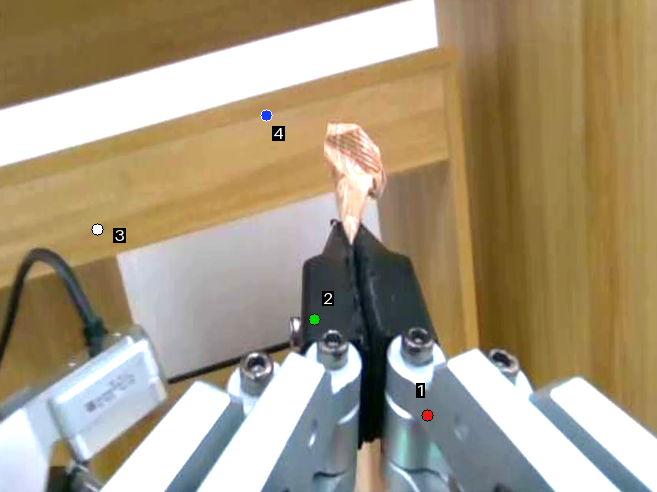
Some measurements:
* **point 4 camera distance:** 39 centimeters.
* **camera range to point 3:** 38 centimeters.
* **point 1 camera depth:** 9 centimeters.
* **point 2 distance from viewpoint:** 10 centimeters.
